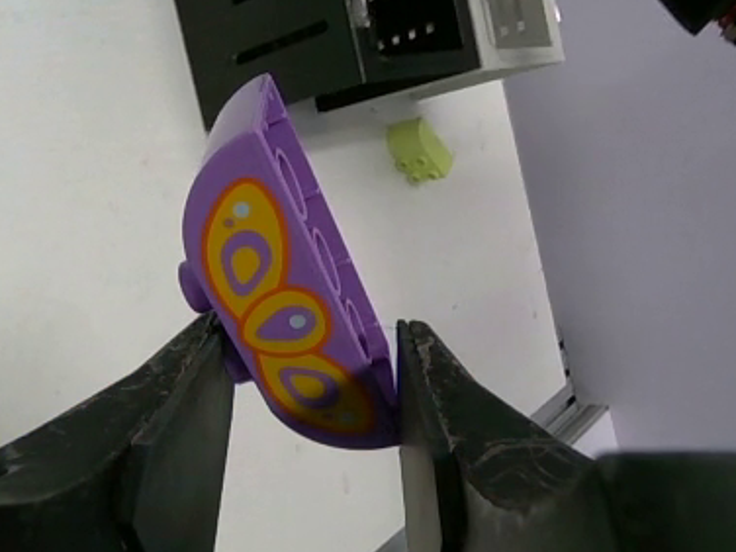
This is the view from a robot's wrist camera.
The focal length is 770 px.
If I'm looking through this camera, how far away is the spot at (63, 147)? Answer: It's about 0.387 metres away.
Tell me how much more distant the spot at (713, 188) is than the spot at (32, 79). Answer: by 0.305 metres
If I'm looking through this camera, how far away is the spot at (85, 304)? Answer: The camera is 0.393 metres from the spot at (85, 304).
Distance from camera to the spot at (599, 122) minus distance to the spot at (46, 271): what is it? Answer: Approximately 0.344 metres.
